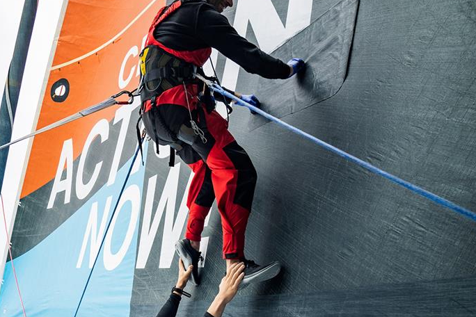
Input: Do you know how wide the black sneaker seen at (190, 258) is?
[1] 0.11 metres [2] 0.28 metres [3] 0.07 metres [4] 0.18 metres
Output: 1
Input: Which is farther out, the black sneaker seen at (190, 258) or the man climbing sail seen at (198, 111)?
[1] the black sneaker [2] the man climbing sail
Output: 1
